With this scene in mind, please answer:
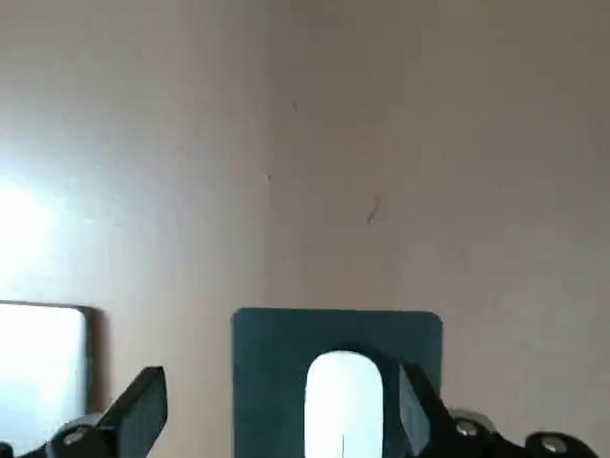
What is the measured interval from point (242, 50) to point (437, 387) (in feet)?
1.005

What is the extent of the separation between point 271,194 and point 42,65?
220mm

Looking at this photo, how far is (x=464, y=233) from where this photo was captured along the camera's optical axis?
30.2cm

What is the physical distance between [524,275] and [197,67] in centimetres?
30.1

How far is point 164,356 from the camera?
1.099ft

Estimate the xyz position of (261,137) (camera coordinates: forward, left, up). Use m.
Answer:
(0.313, 0.034, 0.072)

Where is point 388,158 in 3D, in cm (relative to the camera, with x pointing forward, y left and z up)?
(30.4, -6.4, 5.4)

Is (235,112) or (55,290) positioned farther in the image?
(55,290)

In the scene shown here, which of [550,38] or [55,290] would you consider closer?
[550,38]

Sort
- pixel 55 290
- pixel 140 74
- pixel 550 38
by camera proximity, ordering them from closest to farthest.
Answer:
pixel 550 38 → pixel 140 74 → pixel 55 290

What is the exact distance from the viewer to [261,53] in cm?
30.8

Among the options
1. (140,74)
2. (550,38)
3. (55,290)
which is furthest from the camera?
(55,290)

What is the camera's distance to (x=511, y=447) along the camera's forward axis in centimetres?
9.6

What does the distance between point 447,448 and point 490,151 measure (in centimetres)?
25.7

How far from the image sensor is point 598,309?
0.969ft

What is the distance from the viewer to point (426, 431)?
0.104 metres

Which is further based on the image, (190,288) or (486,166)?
(190,288)

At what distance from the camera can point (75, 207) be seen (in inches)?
13.13

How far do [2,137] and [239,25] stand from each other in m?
0.222

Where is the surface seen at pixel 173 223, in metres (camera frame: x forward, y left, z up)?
(0.326, 0.108, 0.005)

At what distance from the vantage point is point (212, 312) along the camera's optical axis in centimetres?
32.8

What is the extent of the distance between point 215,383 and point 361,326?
13.2 cm

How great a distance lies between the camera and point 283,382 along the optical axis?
0.326 meters
